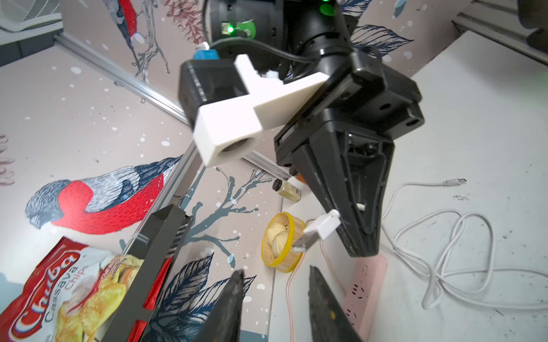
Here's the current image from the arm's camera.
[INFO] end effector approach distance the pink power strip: 0.15 meters
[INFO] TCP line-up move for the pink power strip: Right: 0.16 meters and down: 0.26 meters
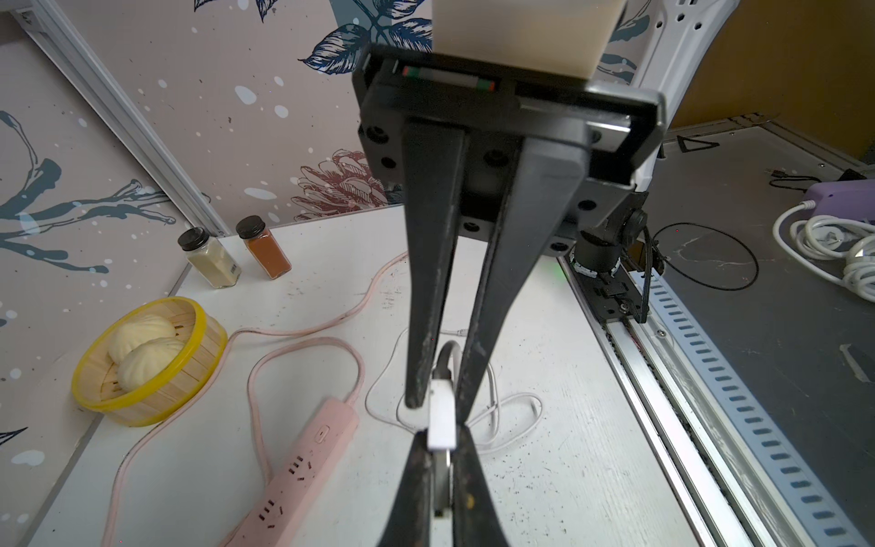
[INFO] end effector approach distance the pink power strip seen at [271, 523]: 0.10 meters
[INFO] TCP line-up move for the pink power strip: Left: 0.16 meters and down: 0.26 meters
